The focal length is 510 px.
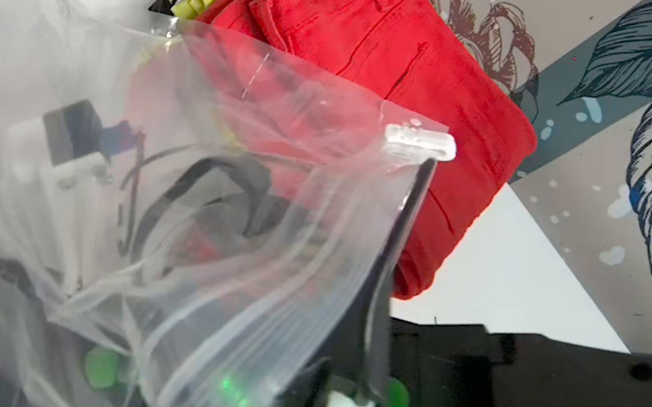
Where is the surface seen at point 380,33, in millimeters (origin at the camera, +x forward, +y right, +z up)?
(452, 43, 136)

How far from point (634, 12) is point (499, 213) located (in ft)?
0.762

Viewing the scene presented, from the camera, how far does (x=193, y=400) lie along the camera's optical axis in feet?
0.290

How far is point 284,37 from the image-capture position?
1.198ft

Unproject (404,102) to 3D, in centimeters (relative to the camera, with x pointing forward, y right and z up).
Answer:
(44.8, 5.8, 7.9)

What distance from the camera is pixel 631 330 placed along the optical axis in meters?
0.738

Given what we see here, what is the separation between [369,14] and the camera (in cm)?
45.0

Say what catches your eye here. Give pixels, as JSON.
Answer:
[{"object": "clear crinkly plastic vacuum bag", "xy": [234, 322]}]

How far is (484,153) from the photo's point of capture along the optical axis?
1.649ft

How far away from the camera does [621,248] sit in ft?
2.339

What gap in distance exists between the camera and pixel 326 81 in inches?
14.50

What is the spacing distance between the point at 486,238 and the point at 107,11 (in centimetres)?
45.8

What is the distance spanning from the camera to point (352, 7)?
44.2cm
